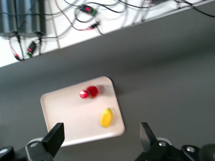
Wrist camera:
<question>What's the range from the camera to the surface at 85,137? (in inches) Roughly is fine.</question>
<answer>About 24 in</answer>
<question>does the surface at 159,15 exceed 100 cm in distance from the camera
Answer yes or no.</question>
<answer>No</answer>
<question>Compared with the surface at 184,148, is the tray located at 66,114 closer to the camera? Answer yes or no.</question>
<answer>No</answer>
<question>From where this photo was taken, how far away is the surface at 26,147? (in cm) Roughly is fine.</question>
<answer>About 9 cm</answer>
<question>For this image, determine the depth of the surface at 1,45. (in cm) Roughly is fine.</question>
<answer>About 68 cm</answer>
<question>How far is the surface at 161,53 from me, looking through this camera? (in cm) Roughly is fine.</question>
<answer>About 54 cm</answer>
